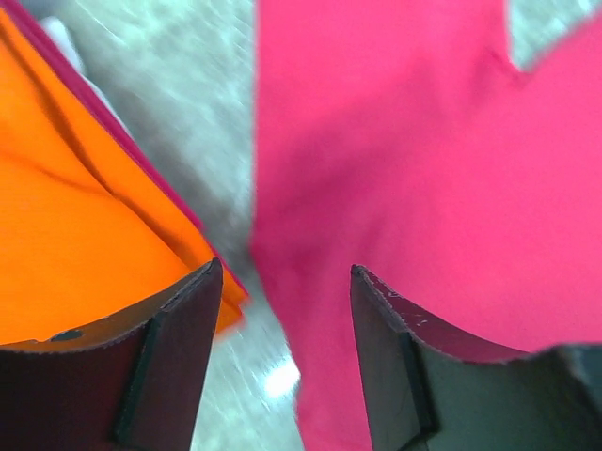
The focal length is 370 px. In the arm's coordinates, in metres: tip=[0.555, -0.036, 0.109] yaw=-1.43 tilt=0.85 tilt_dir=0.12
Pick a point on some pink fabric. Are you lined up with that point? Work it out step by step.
Pink fabric: at (425, 163)
Where the gripper would land if it went straight down: (288, 251)
Offset right in the image ~ 0.087 m
Offset up in the image ~ 0.057 m
Image right, in the arm's axes = (cos(yaw), sin(yaw)) = (cos(-1.43), sin(-1.43)) = (0.140, -0.990)
Image up, in the arm's axes = (-sin(yaw), cos(yaw)) = (0.990, 0.140)
Move = offset right * image right + offset up * image up = 0.087 * (0.140, -0.990) + 0.057 * (0.990, 0.140) = (0.069, -0.078) m
Goal = tip + move = (0.555, -0.036) + (0.069, -0.078) = (0.624, -0.114) m
Length of the move = sqrt(0.069**2 + (-0.078)**2) = 0.104 m
Lined up (within 0.02 m)? 0.104 >= 0.02, so no
